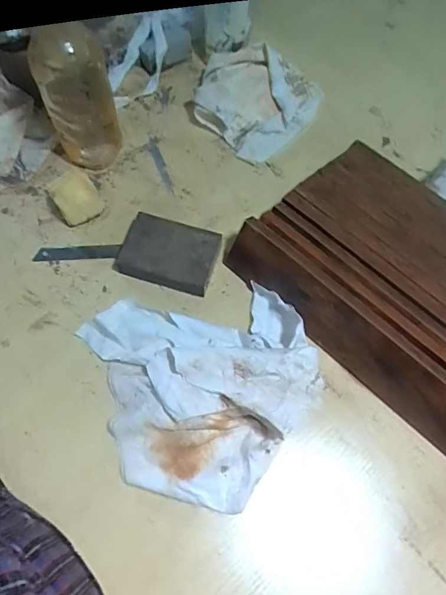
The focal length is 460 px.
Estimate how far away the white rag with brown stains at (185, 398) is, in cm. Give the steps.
Opposite edges: (107, 384), (323, 384)
Actual size: about 20.4 cm
Size in the image = 323 - 107 = 216 px
Distance = focal length * actual size / size in the image = 460 * 20.4 / 216 = 43.4 cm
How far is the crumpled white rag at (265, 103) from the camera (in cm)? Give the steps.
Opposite edges: (209, 57), (296, 136)
Actual size: about 14.9 cm
Size in the image = sqrt((296 - 209)^2 + (136 - 57)^2) = 118 px
Distance = focal length * actual size / size in the image = 460 * 14.9 / 118 = 58.1 cm
